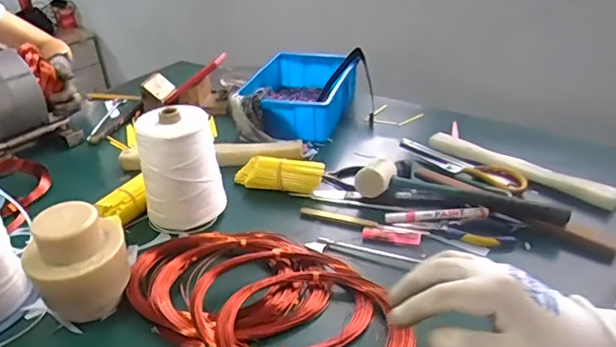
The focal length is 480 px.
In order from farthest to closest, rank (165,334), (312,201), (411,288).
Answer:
(312,201) → (165,334) → (411,288)

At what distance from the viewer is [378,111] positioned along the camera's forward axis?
1132 millimetres

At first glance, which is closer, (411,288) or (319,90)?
(411,288)

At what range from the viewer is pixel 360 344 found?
514 mm

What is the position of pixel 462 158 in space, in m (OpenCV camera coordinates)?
(0.270, -0.027, 0.872)

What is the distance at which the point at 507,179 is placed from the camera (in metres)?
0.809

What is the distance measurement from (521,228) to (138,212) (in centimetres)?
56.3

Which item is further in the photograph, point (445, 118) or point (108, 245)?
point (445, 118)

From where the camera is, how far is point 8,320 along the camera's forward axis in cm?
56.2

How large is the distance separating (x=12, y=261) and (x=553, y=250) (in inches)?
28.01

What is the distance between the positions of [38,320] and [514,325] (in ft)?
1.748

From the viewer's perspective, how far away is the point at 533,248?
2.217 ft

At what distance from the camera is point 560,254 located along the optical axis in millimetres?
670

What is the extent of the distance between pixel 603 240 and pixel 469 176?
0.218m

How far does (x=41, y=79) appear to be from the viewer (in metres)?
0.937

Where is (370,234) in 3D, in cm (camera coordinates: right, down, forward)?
(8.8, 8.7, 69.2)

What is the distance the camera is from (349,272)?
0.599 metres

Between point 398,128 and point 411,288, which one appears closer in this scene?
point 411,288

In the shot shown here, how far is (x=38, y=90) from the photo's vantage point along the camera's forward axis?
0.936 metres

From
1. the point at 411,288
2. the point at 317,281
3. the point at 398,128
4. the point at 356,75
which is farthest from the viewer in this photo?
the point at 356,75

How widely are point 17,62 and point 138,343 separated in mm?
703

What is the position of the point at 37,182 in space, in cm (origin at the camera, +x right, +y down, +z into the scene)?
(-49.4, 1.5, 84.7)

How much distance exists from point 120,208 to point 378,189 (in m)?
0.391
